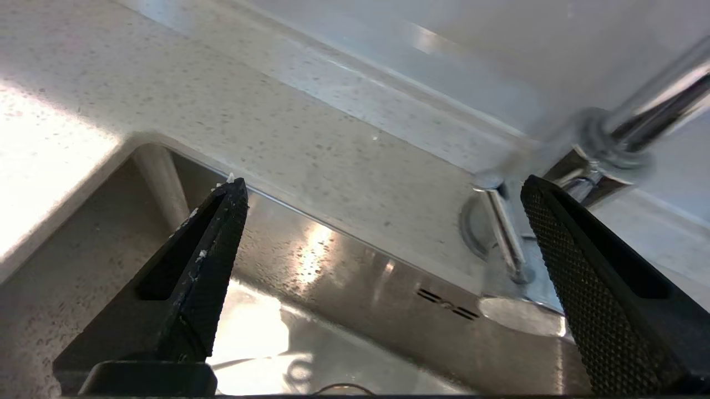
From where the camera sits, does point (691, 282) lie nearer than point (568, 108)? Yes or no?
no
Q: distance between point (36, 215) and point (446, 255)? No need to be exact.
~261 mm
What is the distance between the camera and point (36, 215)? No need to be exact.
~212 mm
What's the depth to point (278, 149)? No need to be exact.
~269 mm
I'd like the distance from the camera to point (141, 111). No need to be exact.
~256 mm
Find the depth of point (446, 255). No need to be exact.
~260 mm
